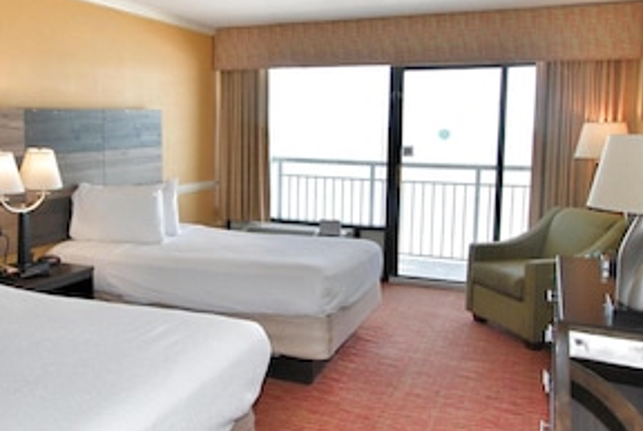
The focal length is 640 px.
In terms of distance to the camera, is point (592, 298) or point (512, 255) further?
point (512, 255)

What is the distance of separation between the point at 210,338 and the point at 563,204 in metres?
4.12

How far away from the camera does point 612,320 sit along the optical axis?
2422 mm

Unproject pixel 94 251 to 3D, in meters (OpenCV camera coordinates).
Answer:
(-1.55, 0.24, 4.17)

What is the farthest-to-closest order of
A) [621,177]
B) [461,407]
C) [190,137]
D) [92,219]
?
[190,137] → [92,219] → [461,407] → [621,177]

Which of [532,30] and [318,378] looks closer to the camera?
[318,378]

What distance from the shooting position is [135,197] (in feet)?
14.5

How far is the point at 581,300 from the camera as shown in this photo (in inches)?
107

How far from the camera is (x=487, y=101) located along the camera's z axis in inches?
241

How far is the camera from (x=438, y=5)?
5.44m

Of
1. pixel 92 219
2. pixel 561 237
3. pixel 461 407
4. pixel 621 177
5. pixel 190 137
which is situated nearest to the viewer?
pixel 621 177

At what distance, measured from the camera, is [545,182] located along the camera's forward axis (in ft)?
19.1

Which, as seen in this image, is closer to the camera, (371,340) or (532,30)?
(371,340)

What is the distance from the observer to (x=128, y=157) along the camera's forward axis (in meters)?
5.13

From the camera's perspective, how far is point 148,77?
17.9 ft

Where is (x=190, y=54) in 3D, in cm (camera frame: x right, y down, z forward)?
(-131, -159, 613)

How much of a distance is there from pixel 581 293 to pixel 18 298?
2507 millimetres

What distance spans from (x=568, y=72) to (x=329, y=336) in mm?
3296

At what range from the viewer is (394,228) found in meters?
6.47

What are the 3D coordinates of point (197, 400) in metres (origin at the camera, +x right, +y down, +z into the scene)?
(-0.43, 0.63, 2.17)

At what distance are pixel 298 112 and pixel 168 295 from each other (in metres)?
3.59

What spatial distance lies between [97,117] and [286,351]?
7.71 ft

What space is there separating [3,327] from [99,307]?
46 centimetres
